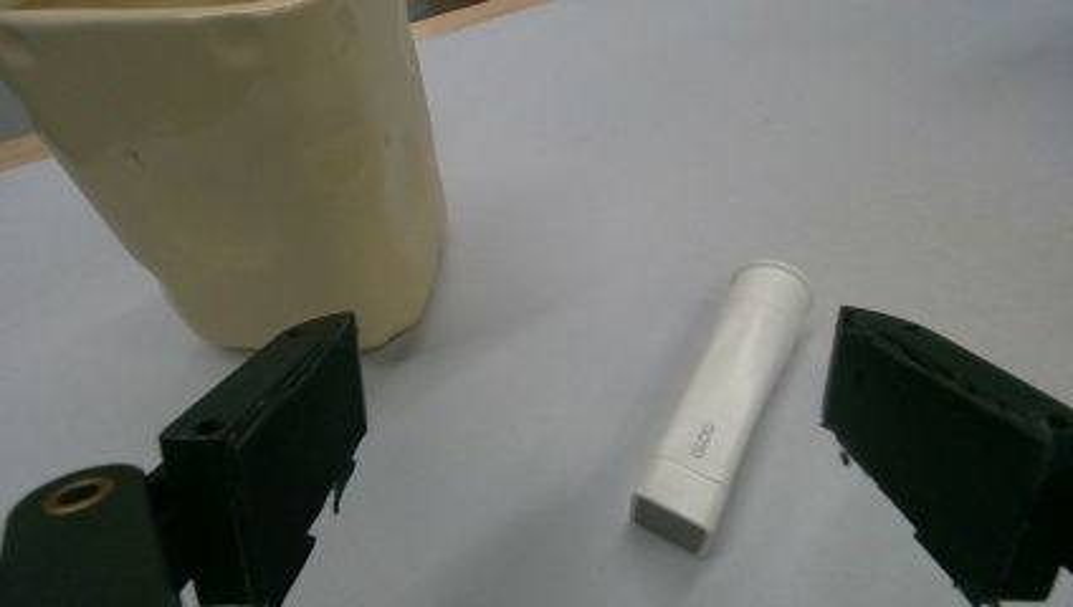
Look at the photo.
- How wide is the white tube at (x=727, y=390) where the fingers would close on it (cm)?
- About 1.9 cm
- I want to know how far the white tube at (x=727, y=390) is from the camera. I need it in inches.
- About 5.8 in
